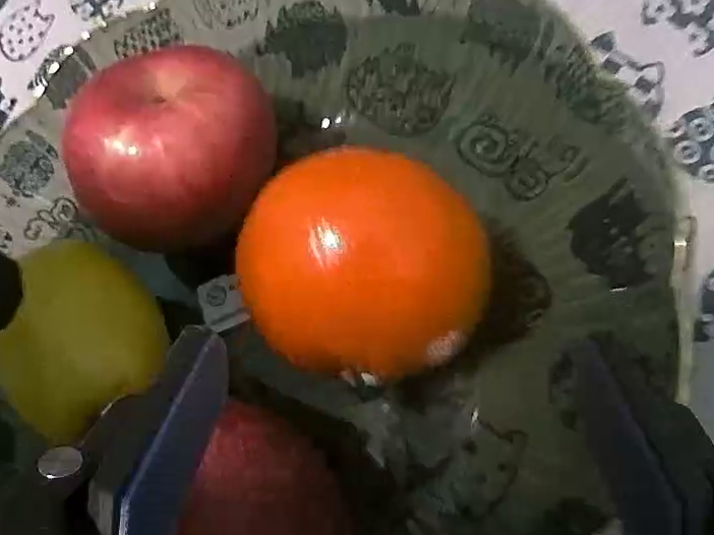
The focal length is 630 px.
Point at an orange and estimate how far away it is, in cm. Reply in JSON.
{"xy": [362, 265], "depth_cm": 14.5}
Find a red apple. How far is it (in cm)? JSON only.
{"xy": [170, 133], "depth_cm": 18.0}
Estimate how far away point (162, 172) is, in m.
0.178
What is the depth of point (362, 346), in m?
0.149
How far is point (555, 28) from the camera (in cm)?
18.0
